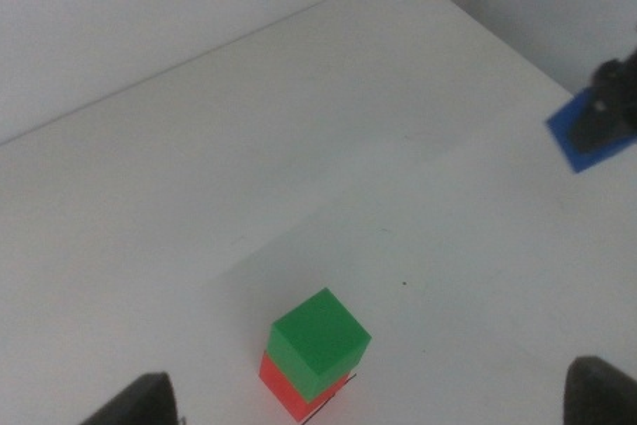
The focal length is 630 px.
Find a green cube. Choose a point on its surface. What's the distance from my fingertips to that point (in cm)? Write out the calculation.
Where the fingertips would meet: at (380, 408), depth ≈ 11.9 cm
Green cube: at (320, 338), depth ≈ 43.8 cm
Ahead = object depth − fingertip depth = 43.8 − 11.9 = 31.9 cm
Right of the fingertips ≈ -3.1 cm
Down from the fingertips ≈ 2.9 cm
Total distance = √(ahead² + right² + down²) = √(31.9² + (-3.1)² + 2.9²) = 32.2 cm
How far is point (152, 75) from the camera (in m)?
0.668
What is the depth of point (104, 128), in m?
0.637
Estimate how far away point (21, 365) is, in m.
0.495
